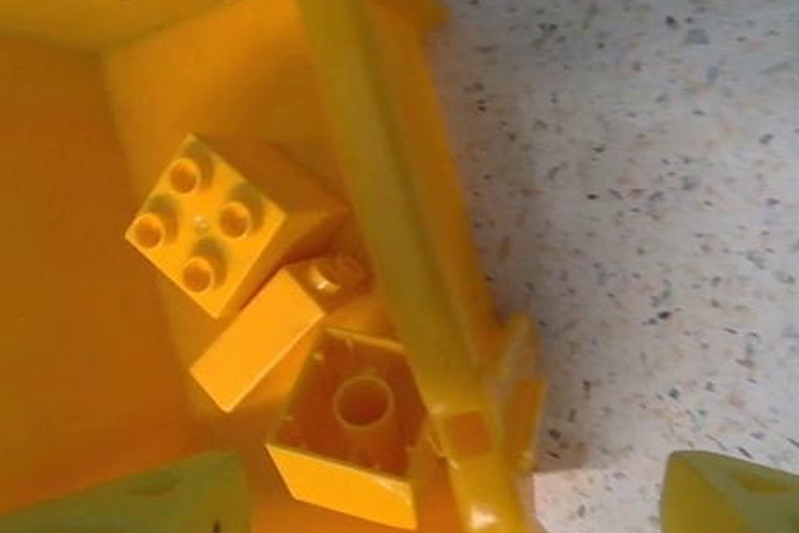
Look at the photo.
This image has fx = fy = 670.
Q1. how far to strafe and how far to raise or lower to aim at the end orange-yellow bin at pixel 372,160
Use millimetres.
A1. You point straight at the end orange-yellow bin at pixel 372,160 after moving 13 millimetres to the left and 36 millimetres up.

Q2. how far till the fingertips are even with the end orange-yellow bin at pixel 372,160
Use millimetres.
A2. Counting only the direction the gripper points, the end orange-yellow bin at pixel 372,160 is ahead of the jaw tips by 32 millimetres.

